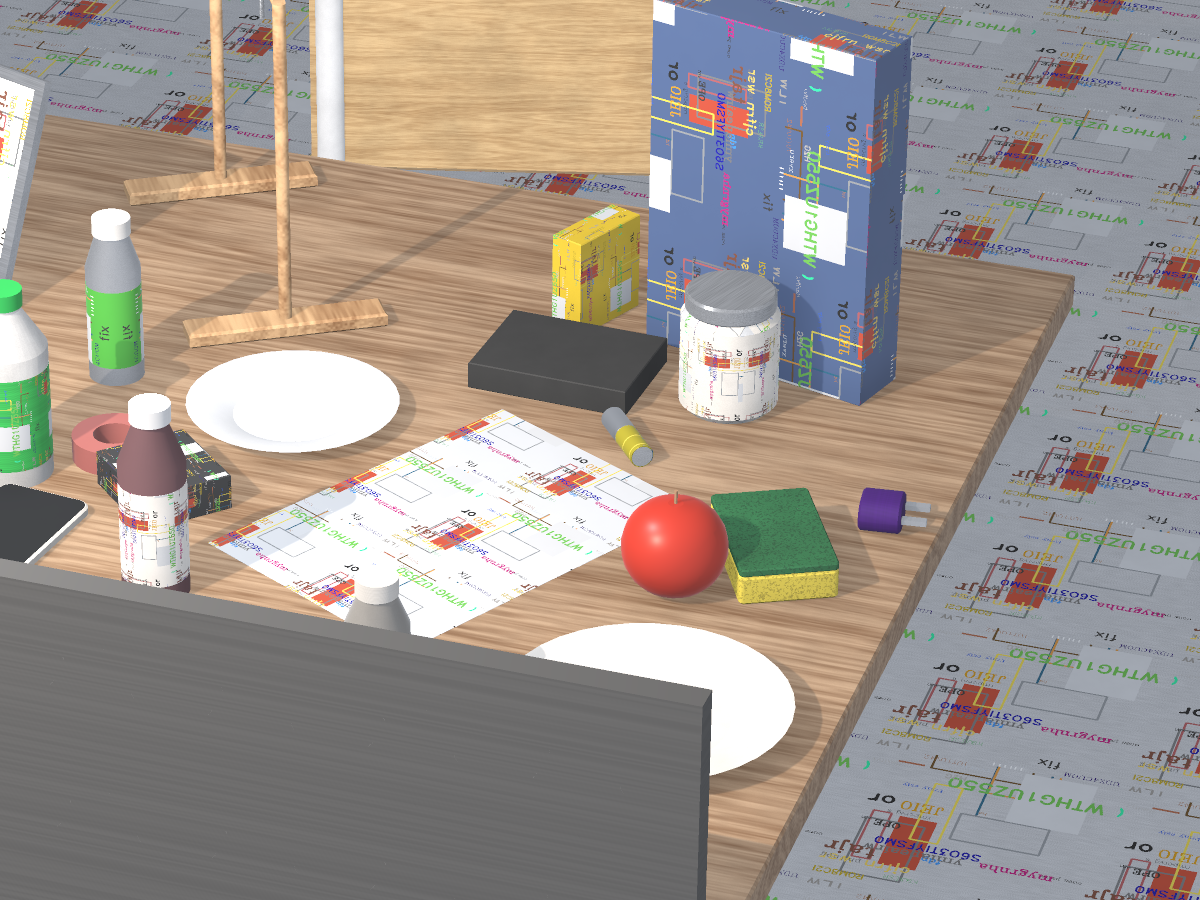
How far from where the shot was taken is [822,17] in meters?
3.485

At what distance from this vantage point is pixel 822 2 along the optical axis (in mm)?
6399

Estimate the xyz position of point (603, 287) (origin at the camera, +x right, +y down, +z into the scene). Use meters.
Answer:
(0.003, -0.129, 3.657)

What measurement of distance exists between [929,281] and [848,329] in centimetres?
23.1

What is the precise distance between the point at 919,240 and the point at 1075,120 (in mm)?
425

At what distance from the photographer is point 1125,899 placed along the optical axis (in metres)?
4.506

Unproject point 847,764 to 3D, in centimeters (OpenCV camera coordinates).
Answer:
(25.3, 32.2, 471.0)

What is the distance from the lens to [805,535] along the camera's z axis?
10.924 feet

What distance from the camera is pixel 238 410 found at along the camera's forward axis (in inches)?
139.10

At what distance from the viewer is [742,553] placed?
10.846ft

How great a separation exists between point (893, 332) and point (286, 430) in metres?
0.477

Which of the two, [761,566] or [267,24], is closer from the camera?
[761,566]

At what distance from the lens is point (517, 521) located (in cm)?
339.9

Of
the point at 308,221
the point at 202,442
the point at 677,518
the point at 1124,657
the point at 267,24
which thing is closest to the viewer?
the point at 677,518

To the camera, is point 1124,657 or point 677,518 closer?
point 677,518

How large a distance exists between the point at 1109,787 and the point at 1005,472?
65.1 cm

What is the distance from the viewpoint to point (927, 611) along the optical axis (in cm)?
497.6
